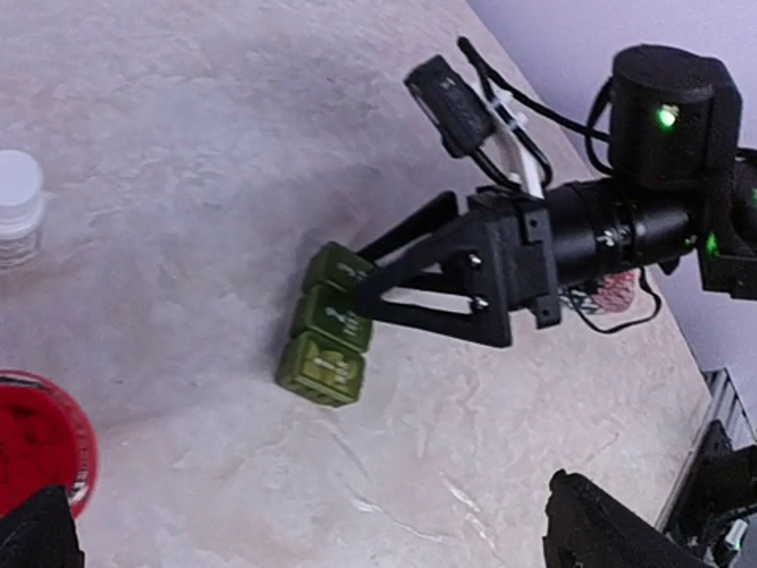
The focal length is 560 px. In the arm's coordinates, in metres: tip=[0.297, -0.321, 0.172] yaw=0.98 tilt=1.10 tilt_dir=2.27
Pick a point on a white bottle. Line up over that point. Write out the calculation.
White bottle: pixel (8, 200)
Going straight down, the gripper lands at: (133, 537)
Gap right in the image ≈ -0.079 m
Gap up in the image ≈ 0.117 m
Image right, in the arm's axes = (cos(yaw), sin(yaw)) = (cos(0.98), sin(0.98)) = (0.557, 0.830)
Image up, in the arm's axes = (-sin(yaw), cos(yaw)) = (-0.830, 0.557)
Move = gap right × image right + gap up × image up = -0.079 × (0.557, 0.830) + 0.117 × (-0.830, 0.557) = (-0.141, 0.000) m
New position = tip + move = (0.297, -0.321) + (-0.141, 0.000) = (0.156, -0.321) m
Distance to move = √((-0.141)² + 0.000²) = 0.141 m
Already lined up (within 0.02 m)? 0.141 ≥ 0.02, so no
